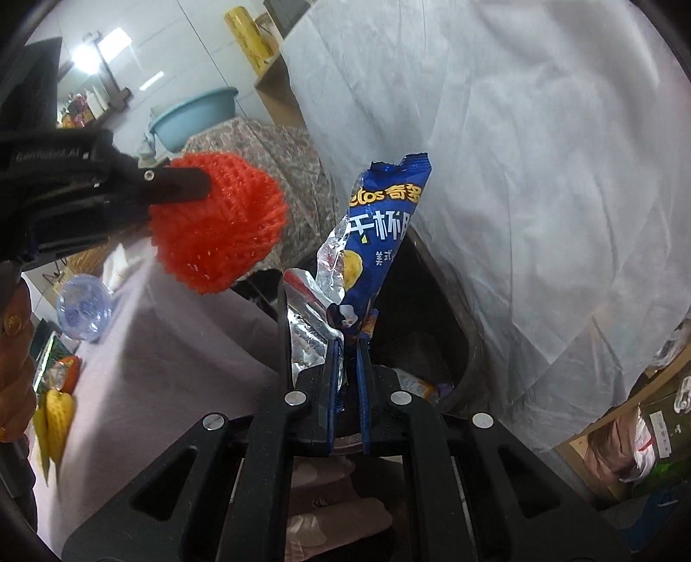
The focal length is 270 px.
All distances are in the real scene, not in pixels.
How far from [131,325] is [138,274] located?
0.12 meters

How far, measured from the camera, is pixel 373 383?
9.1 centimetres

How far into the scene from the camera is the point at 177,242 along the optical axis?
0.12 meters

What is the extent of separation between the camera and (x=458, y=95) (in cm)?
16.0

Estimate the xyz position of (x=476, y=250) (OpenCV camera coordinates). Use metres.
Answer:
(0.122, -0.027, 0.228)

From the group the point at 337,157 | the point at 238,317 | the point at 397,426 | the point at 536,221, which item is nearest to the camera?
the point at 397,426

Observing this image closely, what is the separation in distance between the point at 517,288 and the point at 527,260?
3.1cm

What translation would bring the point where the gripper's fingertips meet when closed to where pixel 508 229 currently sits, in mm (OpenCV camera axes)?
(124, -75, 47)

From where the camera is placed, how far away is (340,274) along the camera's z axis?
0.355 feet

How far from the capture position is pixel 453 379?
449 mm

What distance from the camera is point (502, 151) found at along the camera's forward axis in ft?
0.49

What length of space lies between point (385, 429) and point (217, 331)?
303 mm

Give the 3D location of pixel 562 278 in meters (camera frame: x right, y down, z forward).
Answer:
(0.150, 0.000, 0.139)

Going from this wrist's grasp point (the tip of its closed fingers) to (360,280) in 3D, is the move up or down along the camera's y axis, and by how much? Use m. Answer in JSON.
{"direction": "up", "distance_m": 0.036}

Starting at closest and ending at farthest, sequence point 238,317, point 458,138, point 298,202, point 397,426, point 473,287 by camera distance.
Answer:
point 397,426 < point 458,138 < point 473,287 < point 238,317 < point 298,202

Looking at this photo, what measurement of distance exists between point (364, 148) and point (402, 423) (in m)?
0.41

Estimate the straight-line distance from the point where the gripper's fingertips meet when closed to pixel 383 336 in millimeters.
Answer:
456

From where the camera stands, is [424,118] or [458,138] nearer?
[458,138]

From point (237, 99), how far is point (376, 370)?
1292 mm

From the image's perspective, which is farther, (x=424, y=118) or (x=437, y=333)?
(x=437, y=333)

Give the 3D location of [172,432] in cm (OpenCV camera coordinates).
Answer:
(-13.3, 11.8, 14.5)

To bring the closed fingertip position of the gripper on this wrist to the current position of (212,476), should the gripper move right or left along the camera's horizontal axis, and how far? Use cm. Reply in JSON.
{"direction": "left", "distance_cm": 3.3}

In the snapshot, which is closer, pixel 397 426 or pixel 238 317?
pixel 397 426

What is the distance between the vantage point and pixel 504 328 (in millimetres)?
230

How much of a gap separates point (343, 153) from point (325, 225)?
463mm

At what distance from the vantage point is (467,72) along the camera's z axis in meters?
0.14

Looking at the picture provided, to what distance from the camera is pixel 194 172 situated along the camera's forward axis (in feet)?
0.37
